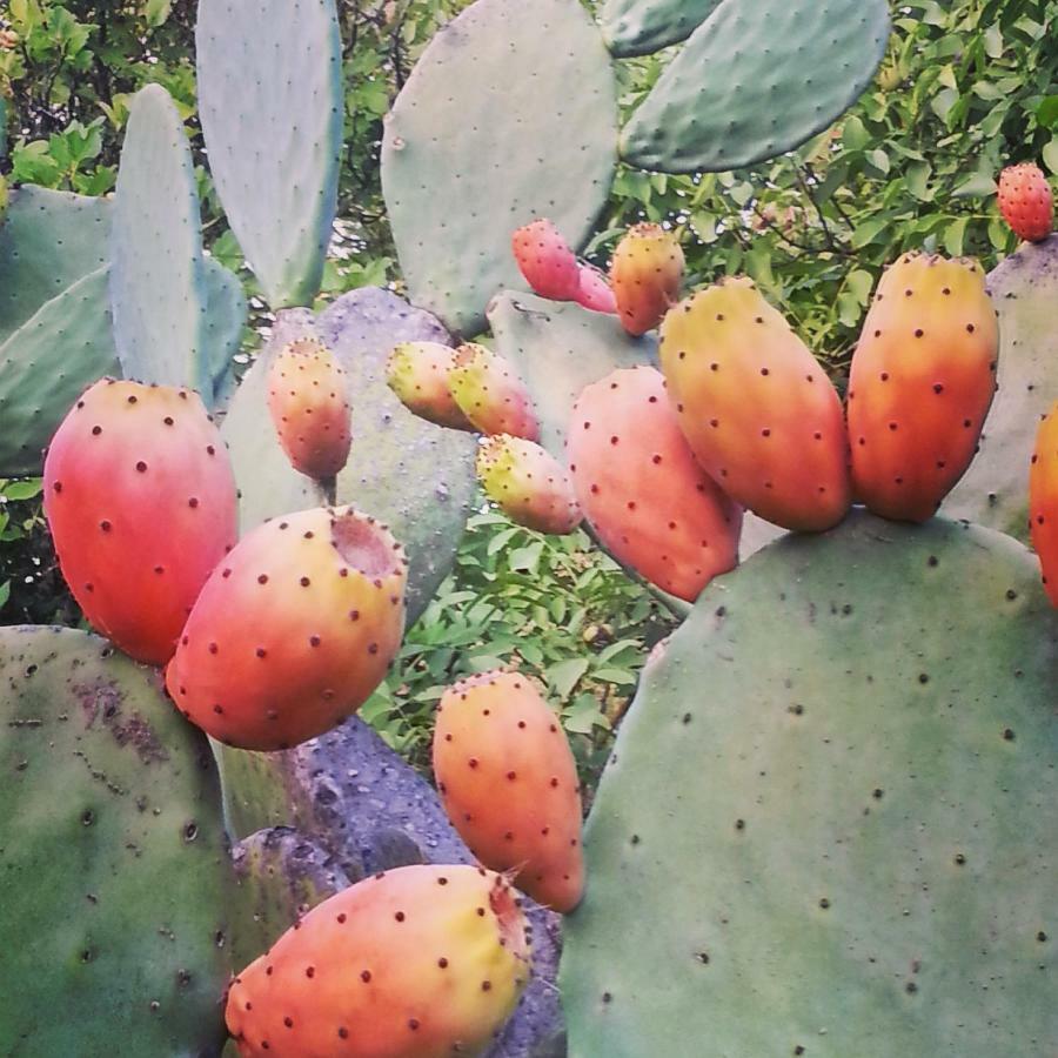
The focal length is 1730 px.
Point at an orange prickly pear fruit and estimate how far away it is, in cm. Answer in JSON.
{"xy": [140, 510], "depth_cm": 52.2}
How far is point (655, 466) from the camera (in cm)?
57.7
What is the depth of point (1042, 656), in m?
0.533
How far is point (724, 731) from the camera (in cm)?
55.5
